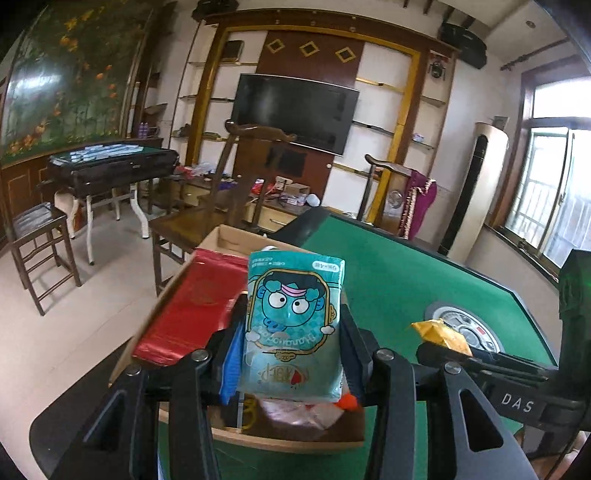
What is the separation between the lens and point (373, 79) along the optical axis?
5.920ft

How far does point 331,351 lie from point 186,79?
3.272 meters

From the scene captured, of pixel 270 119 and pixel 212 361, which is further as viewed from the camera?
pixel 270 119

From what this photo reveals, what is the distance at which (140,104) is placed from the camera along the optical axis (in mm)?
2170

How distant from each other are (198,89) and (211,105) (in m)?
0.281

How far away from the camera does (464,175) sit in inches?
71.57

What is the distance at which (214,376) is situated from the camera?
2.64 inches

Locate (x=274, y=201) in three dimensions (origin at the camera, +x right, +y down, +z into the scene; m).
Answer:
(-0.196, -0.362, 2.181)

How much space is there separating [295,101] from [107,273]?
217.8 centimetres

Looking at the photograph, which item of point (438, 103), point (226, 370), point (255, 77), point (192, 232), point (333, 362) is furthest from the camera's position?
point (255, 77)

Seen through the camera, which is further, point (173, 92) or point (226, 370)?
point (173, 92)

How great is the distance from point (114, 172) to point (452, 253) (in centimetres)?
264.7

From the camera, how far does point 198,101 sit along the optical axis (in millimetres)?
2229

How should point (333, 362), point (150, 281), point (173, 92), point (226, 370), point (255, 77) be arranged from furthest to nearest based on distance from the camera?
point (173, 92)
point (255, 77)
point (150, 281)
point (333, 362)
point (226, 370)

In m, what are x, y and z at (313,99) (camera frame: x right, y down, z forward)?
(0.173, -1.345, 1.928)

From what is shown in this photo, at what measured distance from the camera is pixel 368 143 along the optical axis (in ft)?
6.784

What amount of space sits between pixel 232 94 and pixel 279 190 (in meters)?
1.292

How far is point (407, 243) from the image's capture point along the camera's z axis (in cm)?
71.0

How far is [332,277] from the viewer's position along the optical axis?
0.112 meters

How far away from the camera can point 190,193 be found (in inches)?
88.67

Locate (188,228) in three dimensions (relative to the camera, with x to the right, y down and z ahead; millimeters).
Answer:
(-510, -59, 1021)

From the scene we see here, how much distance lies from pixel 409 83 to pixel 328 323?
2.471m

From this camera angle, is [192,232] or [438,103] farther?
[438,103]
